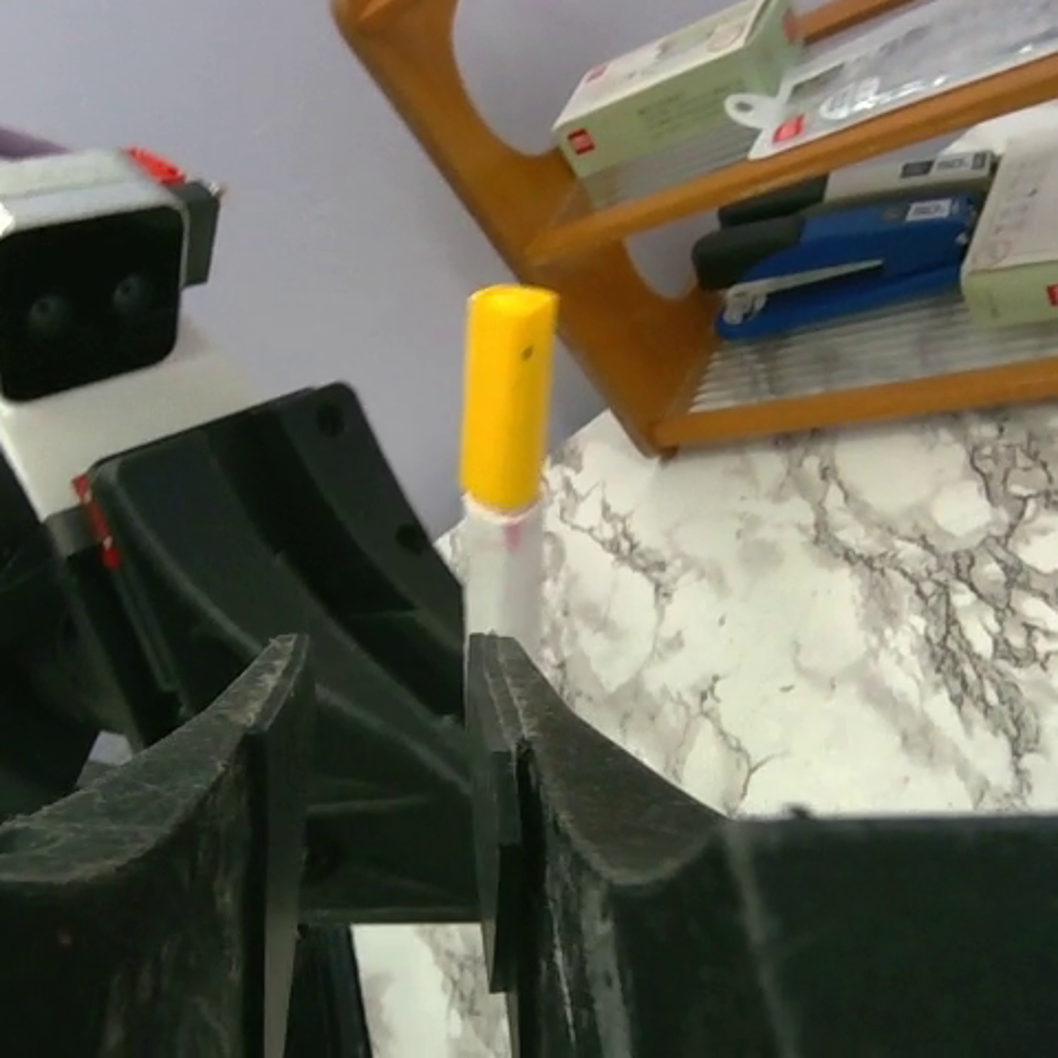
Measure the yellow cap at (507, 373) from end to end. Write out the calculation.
True size ≈ 3.2 cm
Edges: (495, 507), (515, 285)
Size in the image = √((515 - 495)² + (507 - 285)²) = 223 px
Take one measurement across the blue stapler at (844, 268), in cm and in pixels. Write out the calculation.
True size ≈ 5.7 cm
Edges: (833, 212), (853, 314)
Size in the image = √((853 - 833)² + (314 - 212)²) = 104 px
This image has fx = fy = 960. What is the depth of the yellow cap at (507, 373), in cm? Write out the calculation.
Depth = focal length · true size / size in the image = 960 · 3.2 / 223 = 13.8 cm
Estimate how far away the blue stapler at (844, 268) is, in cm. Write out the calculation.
Depth = focal length · true size / size in the image = 960 · 5.7 / 104 = 52.6 cm
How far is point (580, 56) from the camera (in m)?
0.568
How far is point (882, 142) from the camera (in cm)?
35.6
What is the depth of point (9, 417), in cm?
19.4
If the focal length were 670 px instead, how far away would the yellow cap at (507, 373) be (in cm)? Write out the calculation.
Depth = focal length · true size / size in the image = 670 · 3.2 / 223 = 9.6 cm
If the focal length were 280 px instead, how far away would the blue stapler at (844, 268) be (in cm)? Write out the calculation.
Depth = focal length · true size / size in the image = 280 · 5.7 / 104 = 15.3 cm
